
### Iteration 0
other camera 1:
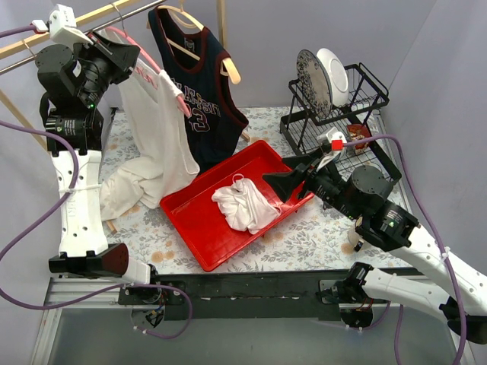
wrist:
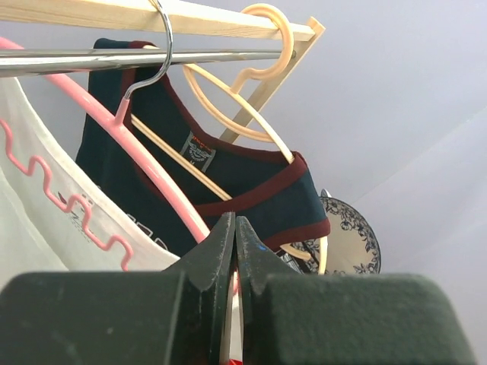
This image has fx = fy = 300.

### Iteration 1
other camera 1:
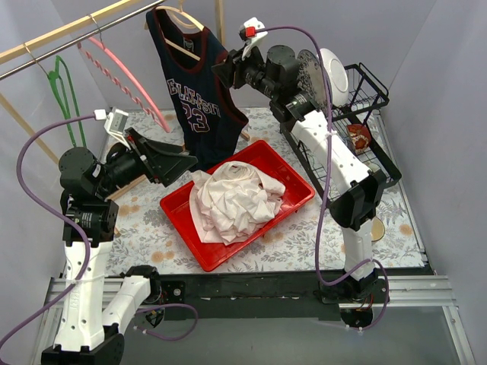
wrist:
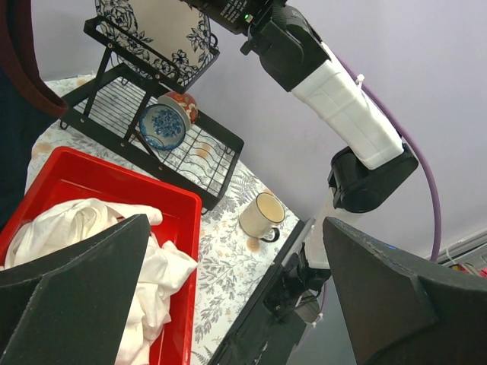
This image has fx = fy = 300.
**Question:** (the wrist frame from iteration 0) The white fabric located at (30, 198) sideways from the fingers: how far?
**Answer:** 165mm to the left

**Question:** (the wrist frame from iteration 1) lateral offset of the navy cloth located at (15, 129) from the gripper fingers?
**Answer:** 263mm to the left

